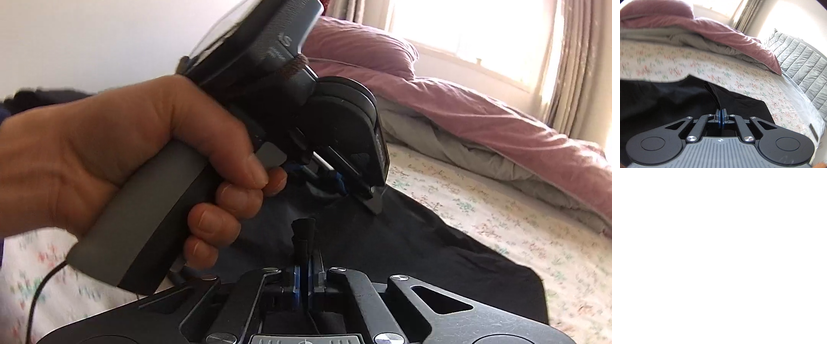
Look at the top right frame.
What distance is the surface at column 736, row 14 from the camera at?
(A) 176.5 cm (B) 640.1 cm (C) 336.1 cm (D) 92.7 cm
A
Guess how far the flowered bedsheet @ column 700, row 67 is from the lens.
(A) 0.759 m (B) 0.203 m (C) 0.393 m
C
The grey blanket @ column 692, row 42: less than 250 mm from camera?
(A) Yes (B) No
B
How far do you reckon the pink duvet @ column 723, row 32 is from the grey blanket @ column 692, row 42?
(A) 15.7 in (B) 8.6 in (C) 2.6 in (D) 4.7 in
B
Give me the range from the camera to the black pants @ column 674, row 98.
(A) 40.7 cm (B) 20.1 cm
B
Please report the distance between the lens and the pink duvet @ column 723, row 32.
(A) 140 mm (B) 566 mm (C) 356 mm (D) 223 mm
B
